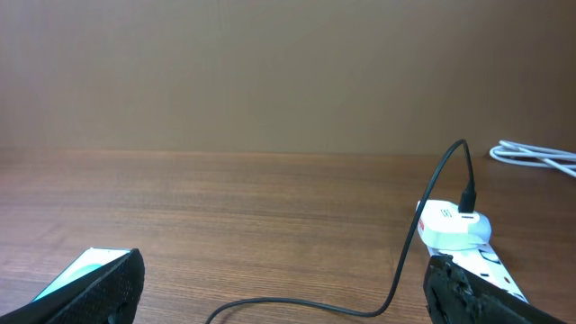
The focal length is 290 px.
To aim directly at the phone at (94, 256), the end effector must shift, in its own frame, down.
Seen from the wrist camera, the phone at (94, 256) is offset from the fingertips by 24.0 centimeters to the left.
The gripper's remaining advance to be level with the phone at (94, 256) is 20.6 centimeters.
